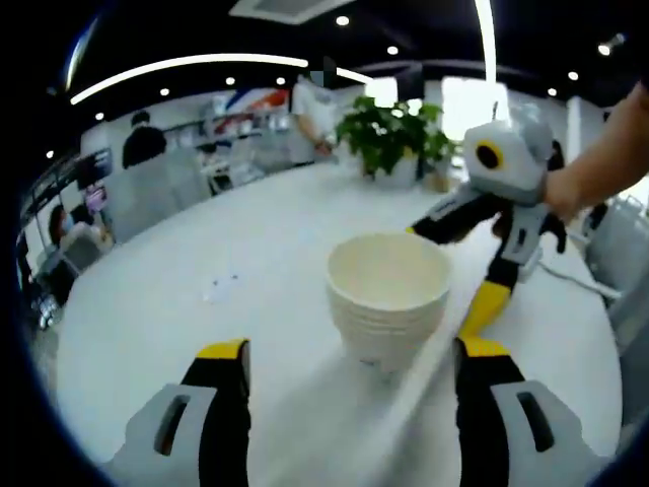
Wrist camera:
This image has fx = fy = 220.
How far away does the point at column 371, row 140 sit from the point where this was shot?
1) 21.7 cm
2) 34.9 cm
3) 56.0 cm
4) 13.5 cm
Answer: 3
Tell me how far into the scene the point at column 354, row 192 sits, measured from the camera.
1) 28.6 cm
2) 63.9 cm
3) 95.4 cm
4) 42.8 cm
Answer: 2
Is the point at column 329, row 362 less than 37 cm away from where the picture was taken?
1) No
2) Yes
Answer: 2
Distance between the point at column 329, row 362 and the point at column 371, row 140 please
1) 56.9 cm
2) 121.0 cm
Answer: 1
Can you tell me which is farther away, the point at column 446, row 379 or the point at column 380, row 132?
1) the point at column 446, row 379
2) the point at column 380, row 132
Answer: 2
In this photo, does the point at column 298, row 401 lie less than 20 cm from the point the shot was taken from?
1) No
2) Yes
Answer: 2
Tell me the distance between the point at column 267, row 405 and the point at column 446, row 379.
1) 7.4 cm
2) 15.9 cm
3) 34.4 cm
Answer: 2
